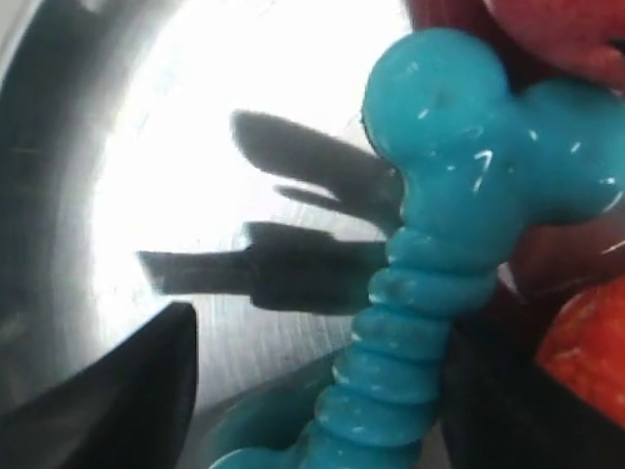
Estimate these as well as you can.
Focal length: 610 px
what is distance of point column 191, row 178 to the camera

14.7 cm

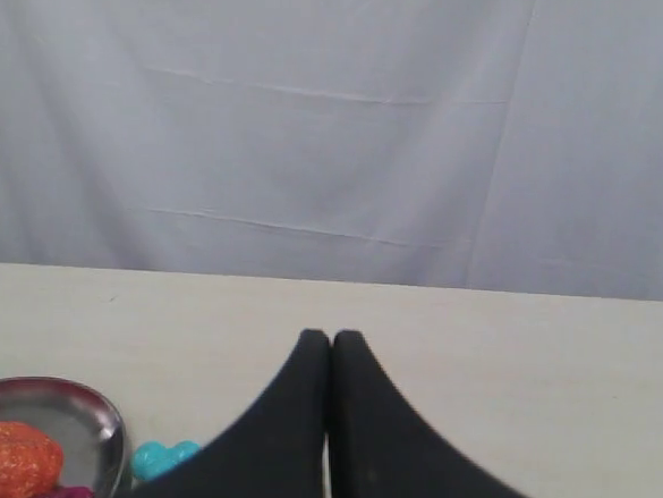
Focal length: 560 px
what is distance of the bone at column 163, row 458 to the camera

45.6 cm

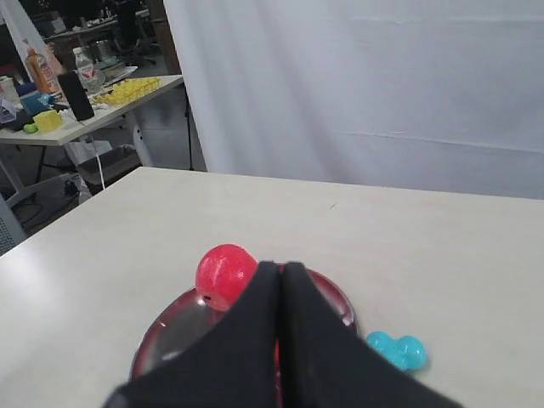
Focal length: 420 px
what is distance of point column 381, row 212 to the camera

66.0 cm

